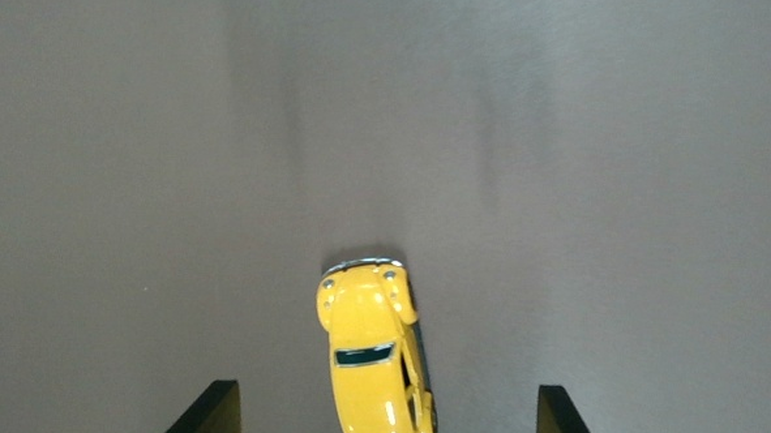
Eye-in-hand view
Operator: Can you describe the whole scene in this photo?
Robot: A small, shiny yellow toy car sits on a plain grey surface, seen from above and partly cut off by the bottom edge of the photo. Two dark gripper fingertips poke in from the bottom, one on each side of the car. The rest of the surface is empty apart from faint shadows and reflections.
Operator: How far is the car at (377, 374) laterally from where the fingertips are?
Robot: 11 millimeters to the left
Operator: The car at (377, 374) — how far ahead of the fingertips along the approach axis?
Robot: 76 millimeters
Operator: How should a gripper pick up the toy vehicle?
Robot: Grip it gently across its two sides, keeping it steady so that it doesn't roll away.
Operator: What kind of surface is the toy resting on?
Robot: A plain grey surface
